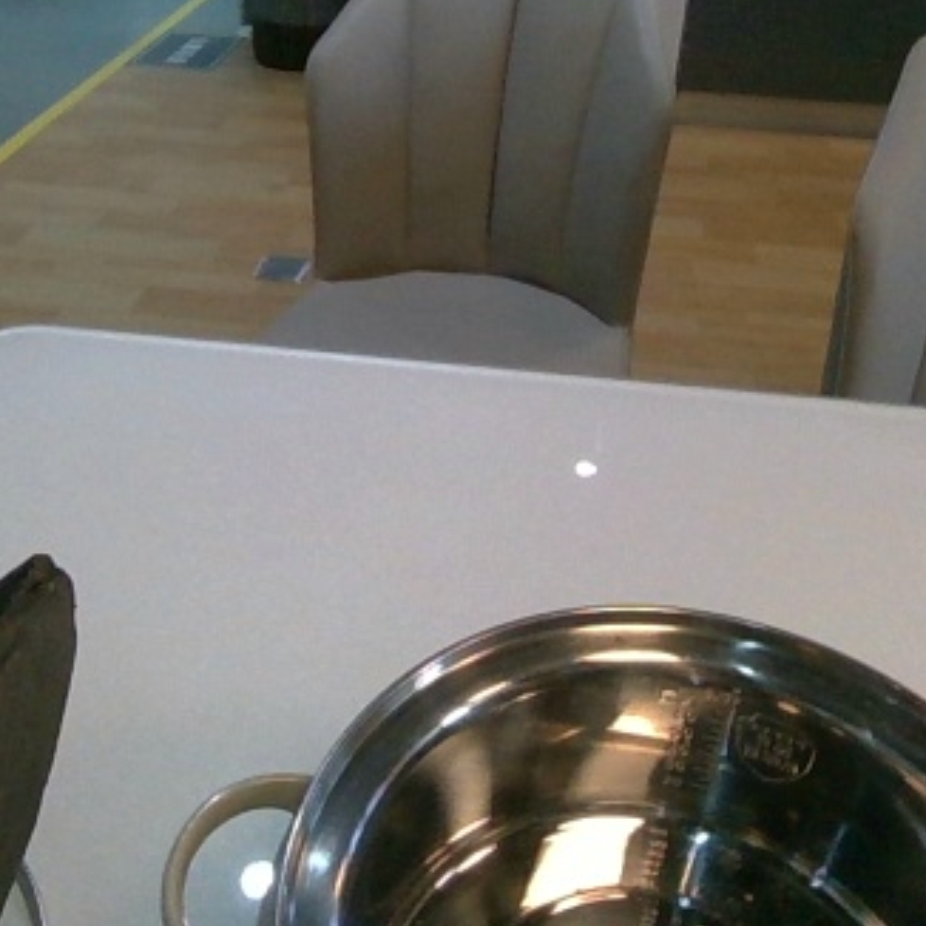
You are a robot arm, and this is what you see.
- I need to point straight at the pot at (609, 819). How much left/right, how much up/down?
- 5.6 cm right, 27.9 cm down
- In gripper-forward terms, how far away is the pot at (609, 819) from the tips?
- about 19.7 cm
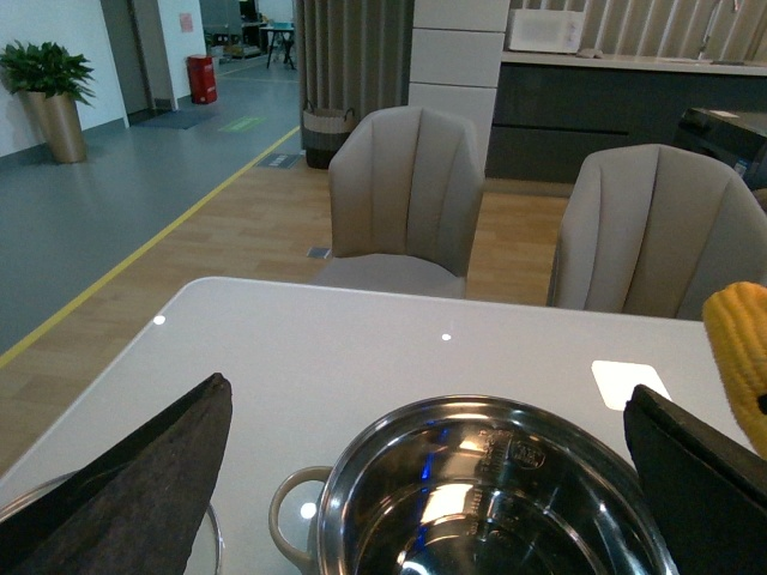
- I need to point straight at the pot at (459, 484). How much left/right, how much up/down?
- 5.8 cm right, 27.8 cm down
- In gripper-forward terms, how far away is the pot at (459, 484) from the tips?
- about 19.6 cm
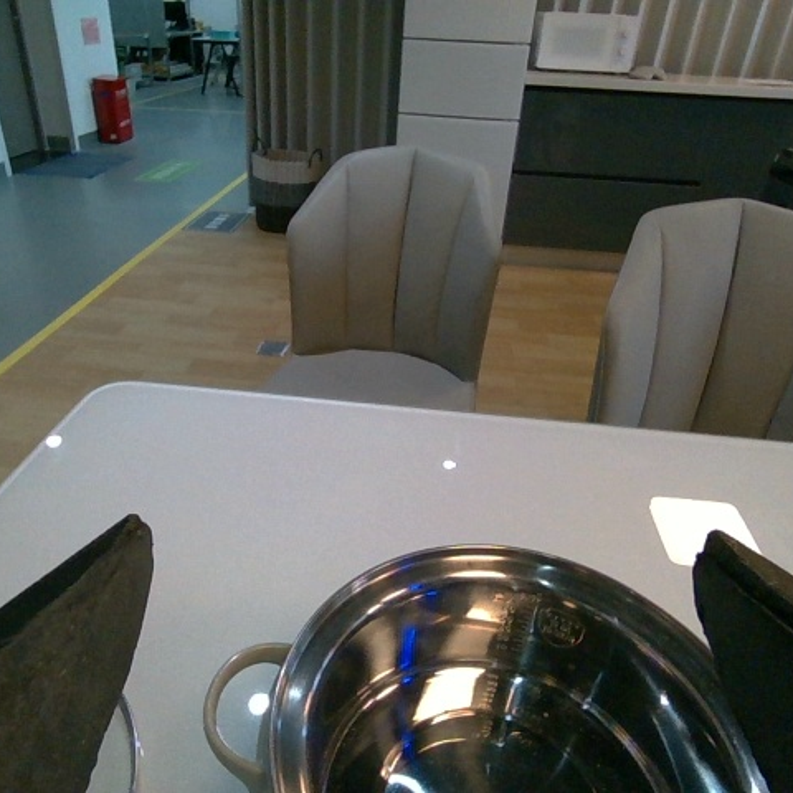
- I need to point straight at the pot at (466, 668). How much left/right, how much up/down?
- 5.8 cm right, 27.8 cm down
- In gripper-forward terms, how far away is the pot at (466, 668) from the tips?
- about 19.6 cm
